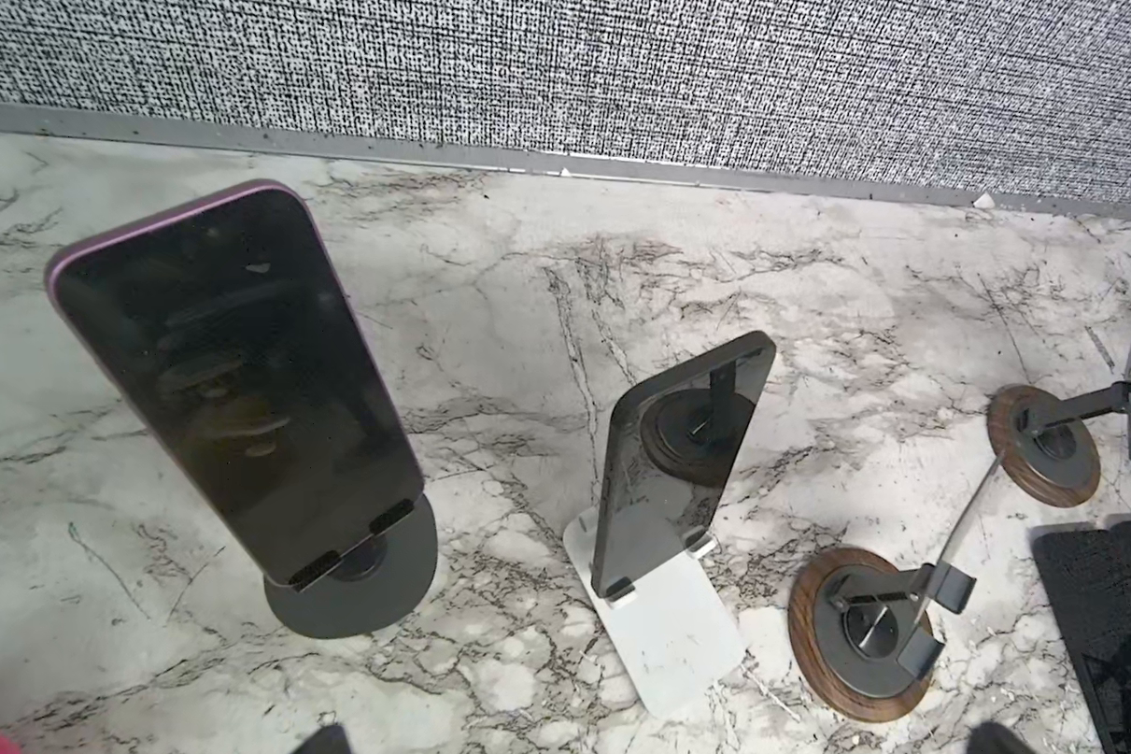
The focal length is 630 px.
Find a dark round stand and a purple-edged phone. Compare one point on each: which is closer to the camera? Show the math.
Dark round stand: at (1055, 468), depth ~ 46.7 cm
Purple-edged phone: at (203, 305), depth ~ 19.5 cm
Comparison: 19.5 < 46.7
Closer to the camera: purple-edged phone
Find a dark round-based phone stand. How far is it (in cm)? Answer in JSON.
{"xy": [377, 585], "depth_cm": 32.4}
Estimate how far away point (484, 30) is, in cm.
43.7
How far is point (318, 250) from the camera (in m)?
0.213
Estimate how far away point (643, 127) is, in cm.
52.1
